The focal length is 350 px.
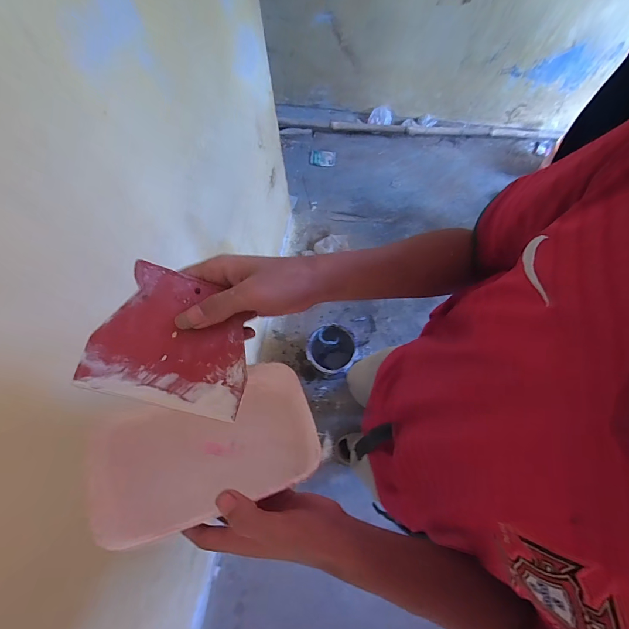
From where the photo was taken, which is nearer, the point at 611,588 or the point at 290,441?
the point at 611,588

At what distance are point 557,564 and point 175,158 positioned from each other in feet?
2.390

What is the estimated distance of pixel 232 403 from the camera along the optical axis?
0.300m

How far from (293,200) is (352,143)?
49.5 centimetres

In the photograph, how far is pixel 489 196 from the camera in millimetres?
1763

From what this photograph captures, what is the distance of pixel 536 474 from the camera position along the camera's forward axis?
0.694 feet

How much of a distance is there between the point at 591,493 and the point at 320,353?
125.4 centimetres

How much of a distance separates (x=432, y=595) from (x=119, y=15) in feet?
2.449

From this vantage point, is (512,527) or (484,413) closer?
(512,527)

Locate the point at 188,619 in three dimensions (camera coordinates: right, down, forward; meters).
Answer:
(-0.395, 0.960, 1.109)

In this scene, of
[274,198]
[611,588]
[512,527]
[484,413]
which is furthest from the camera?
[274,198]

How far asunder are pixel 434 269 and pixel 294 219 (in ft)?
4.688

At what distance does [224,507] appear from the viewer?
0.878 ft

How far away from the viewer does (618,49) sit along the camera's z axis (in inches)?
57.74

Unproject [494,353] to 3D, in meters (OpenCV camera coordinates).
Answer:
(0.134, 0.029, 0.262)

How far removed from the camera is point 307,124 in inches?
74.73

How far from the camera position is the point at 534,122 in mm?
1800

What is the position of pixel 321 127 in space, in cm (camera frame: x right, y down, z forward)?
(4.0, -100.9, 190.9)

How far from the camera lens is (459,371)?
30.1 centimetres

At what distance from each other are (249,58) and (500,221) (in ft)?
2.781

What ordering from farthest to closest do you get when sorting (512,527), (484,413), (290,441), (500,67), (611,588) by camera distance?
(500,67)
(290,441)
(484,413)
(512,527)
(611,588)

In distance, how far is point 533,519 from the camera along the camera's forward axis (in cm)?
20.5

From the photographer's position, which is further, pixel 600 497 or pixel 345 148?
pixel 345 148
